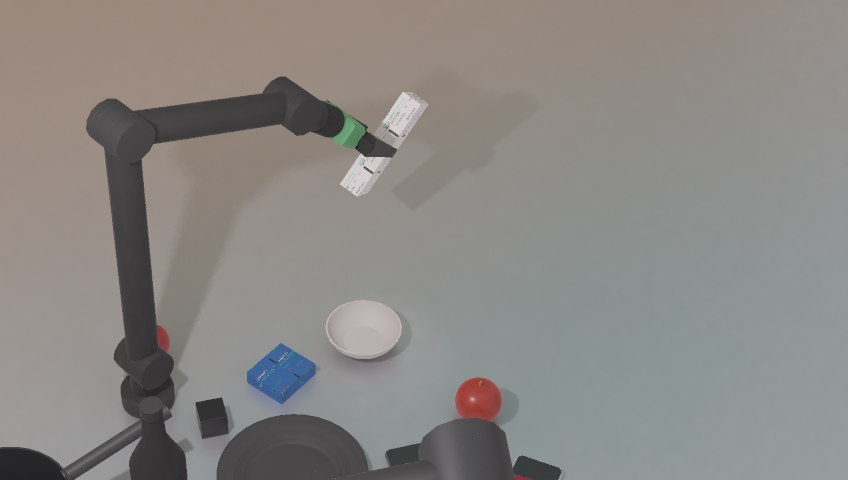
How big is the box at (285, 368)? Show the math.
Physical size ≈ 8.6 cm
Edges: (261, 390), (301, 355)
Size in pixels = √((301 − 261)² + (390 − 355)²) = 53 px
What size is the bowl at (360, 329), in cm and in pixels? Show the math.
Physical size ≈ 12.2 cm
Edges: (326, 329), (401, 329)
Size in pixels = 401 − 326 = 75 px
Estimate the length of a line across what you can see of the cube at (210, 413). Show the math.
Physical size ≈ 5.3 cm
Edges: (208, 400), (215, 435)
Size in pixels = √((215 − 208)² + (435 − 400)²) = 36 px
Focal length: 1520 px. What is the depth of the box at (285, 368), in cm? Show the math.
Distance from the camera = focal length × physical size / size in pixels = 1520 × 8.6 / 53 = 246.6 cm
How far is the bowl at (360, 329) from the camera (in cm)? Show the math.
Distance from the camera = focal length × physical size / size in pixels = 1520 × 12.2 / 75 = 247.3 cm
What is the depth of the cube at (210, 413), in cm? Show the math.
Distance from the camera = focal length × physical size / size in pixels = 1520 × 5.3 / 36 = 223.8 cm
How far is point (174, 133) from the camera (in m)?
2.050
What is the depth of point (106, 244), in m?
2.632
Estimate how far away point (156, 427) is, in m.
1.987
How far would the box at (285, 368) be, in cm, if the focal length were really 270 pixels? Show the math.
Distance from the camera = focal length × physical size / size in pixels = 270 × 8.6 / 53 = 43.8 cm
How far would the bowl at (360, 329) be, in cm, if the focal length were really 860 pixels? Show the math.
Distance from the camera = focal length × physical size / size in pixels = 860 × 12.2 / 75 = 139.9 cm
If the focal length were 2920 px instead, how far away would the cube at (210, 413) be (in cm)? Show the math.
Distance from the camera = focal length × physical size / size in pixels = 2920 × 5.3 / 36 = 429.9 cm
